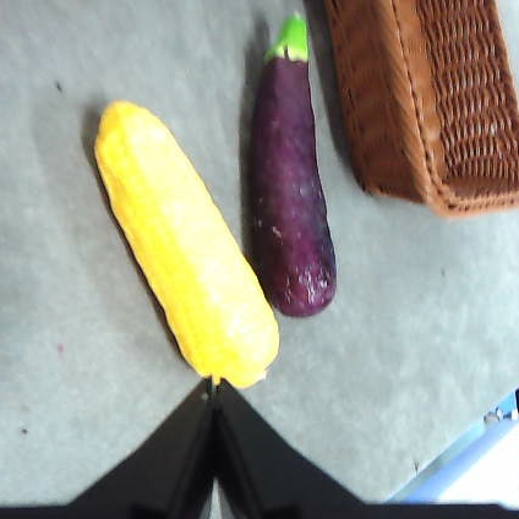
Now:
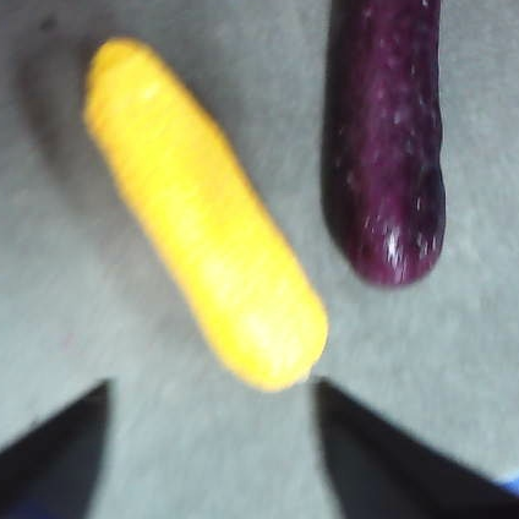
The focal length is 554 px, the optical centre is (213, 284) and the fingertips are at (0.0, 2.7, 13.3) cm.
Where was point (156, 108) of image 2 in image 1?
[163, 146]
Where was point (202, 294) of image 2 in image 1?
[196, 295]
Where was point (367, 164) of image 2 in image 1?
[288, 219]
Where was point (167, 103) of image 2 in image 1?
[170, 145]
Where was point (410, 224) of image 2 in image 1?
[319, 264]
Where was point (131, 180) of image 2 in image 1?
[143, 199]
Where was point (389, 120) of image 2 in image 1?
[298, 192]
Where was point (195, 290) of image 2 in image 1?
[187, 295]
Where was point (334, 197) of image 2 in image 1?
[257, 249]
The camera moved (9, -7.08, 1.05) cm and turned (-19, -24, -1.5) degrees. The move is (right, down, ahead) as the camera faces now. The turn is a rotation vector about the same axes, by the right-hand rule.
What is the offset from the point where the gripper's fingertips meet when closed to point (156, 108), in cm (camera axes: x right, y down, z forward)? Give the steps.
In image 1: (163, 146)
Lens distortion: small
Without the rotation = (163, 146) rotated by (19, 24, 1.5) degrees = (424, -92)
Shift in x = 424 - 156 = 268 px
Pixels from centre = 424 - 213 = 211 px
Depth = (focal length * move right - pixels from centre * move ahead) / shift = (554 * 9 - 211 * 1.05) / 268 = (4986 - 221.55) / 268 = 4764.45 / 268 = 17.8 cm
Right of the camera = (x - centre x) * depth / focal length = (156 - 213) * 17.8 / 554 = -1.8 cm
Down from the camera = (y - centre y) * depth / focal length = (108 - 284) * 17.8 / 554 = -5.7 cm
Offset = (right, down, depth) - fingertips = (-1.8, -5.7, 17.8) - (0.0, 2.7, 13.3) = (-1.8, -8.4, 4.5) cm
Is that point where the fingertips would close? no
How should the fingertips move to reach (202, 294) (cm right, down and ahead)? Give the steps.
In image 1: (196, 295)
Lens distortion: small
Without the rotation = (196, 295) rotated by (19, 24, 1.5) degrees = (450, 98)
Shift in x = 450 - 202 = 248 px
Pixels from centre = 450 - 213 = 237 px
Depth = (focal length * move right - pixels from centre * move ahead) / shift = (554 * 9 - 237 * 1.05) / 248 = (4986 - 248.85) / 248 = 4737.15 / 248 = 19.1 cm
Right of the camera = (x - centre x) * depth / focal length = (202 - 213) * 19.1 / 554 = -0.4 cm
Down from the camera = (y - centre y) * depth / focal length = (294 - 284) * 19.1 / 554 = 0.3 cm
Offset = (right, down, depth) - fingertips = (-0.4, 0.3, 19.1) - (0.0, 2.7, 13.3) = (-0.4, -2.4, 5.8) cm
Is that point where the fingertips would close? no
